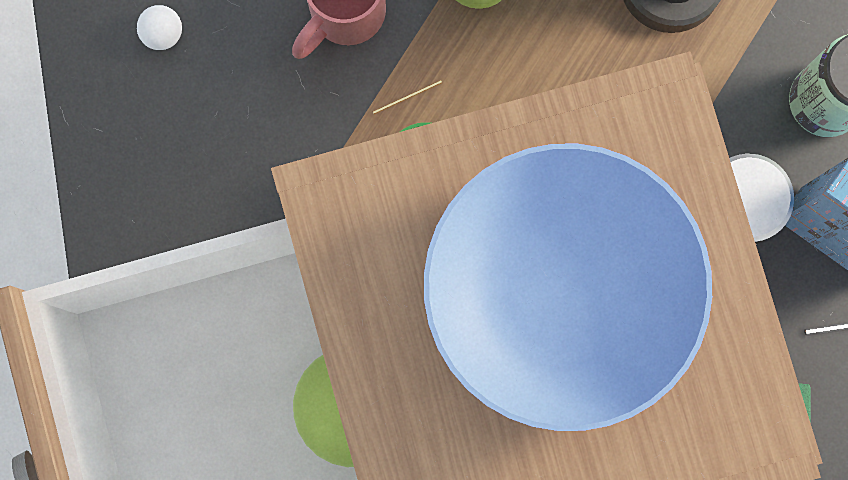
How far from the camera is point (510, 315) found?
0.965 meters

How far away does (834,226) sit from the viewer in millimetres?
1380

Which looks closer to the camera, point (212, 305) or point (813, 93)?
point (212, 305)

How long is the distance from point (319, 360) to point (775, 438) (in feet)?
0.971

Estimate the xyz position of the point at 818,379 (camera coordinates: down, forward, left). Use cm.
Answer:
(12.3, 147.1, -34.9)

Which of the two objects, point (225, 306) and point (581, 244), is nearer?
point (581, 244)

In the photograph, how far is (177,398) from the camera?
1124 mm

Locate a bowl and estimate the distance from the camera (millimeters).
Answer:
(567, 287), 967 millimeters

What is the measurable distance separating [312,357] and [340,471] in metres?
0.079

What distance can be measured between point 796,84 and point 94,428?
71.6 centimetres

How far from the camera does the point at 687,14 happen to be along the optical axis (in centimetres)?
147.1

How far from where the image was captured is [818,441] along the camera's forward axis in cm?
146.5

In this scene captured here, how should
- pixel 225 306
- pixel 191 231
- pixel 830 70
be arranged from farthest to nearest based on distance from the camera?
pixel 191 231, pixel 830 70, pixel 225 306

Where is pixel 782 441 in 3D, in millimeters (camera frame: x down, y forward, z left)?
(116, 961, -207)

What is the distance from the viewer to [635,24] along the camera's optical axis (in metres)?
1.505

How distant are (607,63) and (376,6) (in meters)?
0.224

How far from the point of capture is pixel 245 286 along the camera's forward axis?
1133 millimetres

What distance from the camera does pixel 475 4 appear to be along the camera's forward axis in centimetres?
147.1

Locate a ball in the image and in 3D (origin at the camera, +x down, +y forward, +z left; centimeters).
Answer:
[159,27], at (-18.7, 146.8, 23.3)
